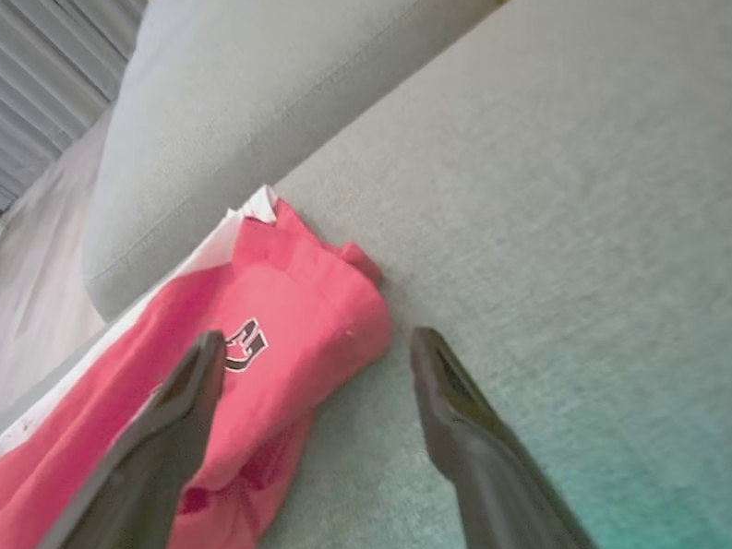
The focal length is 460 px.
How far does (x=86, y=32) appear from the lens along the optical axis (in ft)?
9.59

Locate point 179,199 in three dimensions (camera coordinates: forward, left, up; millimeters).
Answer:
(474, 200, 81)

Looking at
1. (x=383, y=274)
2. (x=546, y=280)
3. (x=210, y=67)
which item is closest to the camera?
(x=546, y=280)

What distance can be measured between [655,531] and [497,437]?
5.0 cm

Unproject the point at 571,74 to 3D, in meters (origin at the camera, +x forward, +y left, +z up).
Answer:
(0.194, -0.080, 0.079)

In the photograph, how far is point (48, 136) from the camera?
10.395 ft

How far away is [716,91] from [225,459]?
186 mm

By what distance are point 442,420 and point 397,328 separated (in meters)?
0.08

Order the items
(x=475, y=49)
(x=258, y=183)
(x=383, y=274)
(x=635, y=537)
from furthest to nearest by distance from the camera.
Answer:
(x=258, y=183) → (x=475, y=49) → (x=383, y=274) → (x=635, y=537)

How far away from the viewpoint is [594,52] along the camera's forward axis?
7.70 inches

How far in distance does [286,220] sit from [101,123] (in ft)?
11.51

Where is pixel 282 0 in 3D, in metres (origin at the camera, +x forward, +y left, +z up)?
(0.602, 0.109, 0.355)

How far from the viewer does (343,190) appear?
23.0 cm

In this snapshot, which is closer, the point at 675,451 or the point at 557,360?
the point at 675,451

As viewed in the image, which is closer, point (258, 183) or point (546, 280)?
point (546, 280)

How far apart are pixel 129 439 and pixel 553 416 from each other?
0.323 ft

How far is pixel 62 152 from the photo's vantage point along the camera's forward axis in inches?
128.35

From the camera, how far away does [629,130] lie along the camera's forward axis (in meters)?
0.16

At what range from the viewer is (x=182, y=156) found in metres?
0.49

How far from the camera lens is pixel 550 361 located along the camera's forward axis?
12.6 centimetres

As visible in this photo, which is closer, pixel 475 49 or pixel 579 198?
pixel 579 198

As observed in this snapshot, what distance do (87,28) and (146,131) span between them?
3.16 meters

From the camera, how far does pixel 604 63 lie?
0.19 m
